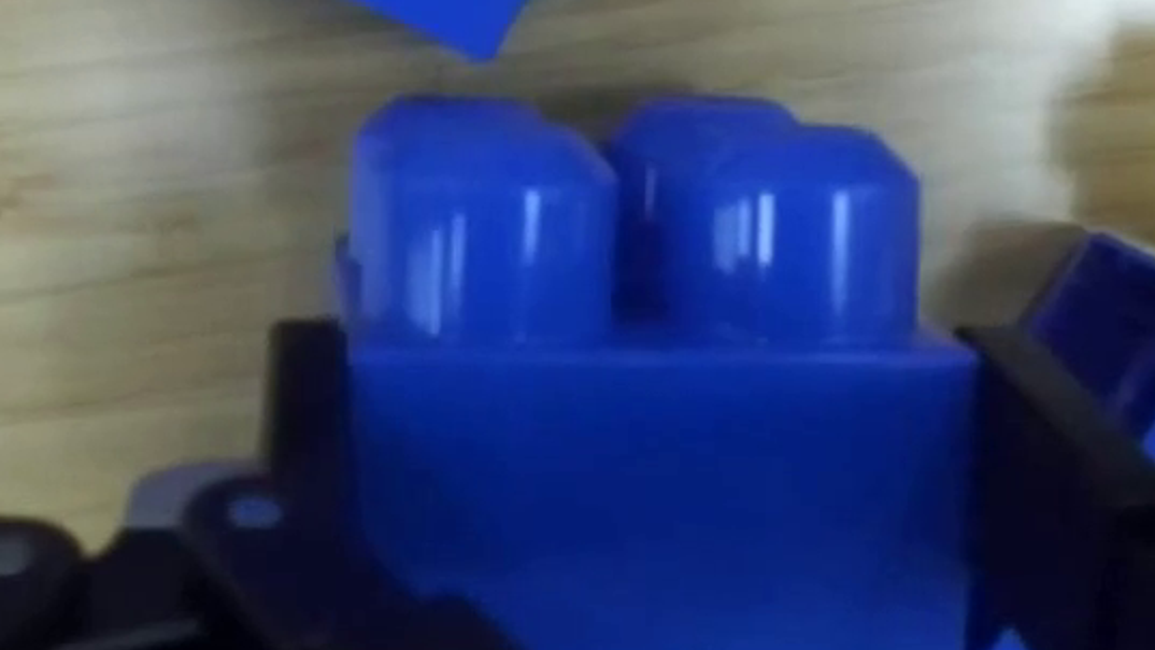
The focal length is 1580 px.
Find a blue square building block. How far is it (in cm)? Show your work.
Location: (661, 403)
Edges: (351, 405), (968, 405)
Size in the image = 968 - 351 = 617 px
Physical size ~ 5.9 cm
Distance = focal length * physical size / size in the image = 1580 * 5.9 / 617 = 15.1 cm
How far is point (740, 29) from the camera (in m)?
0.21
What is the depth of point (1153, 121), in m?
0.21
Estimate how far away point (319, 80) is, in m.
0.21
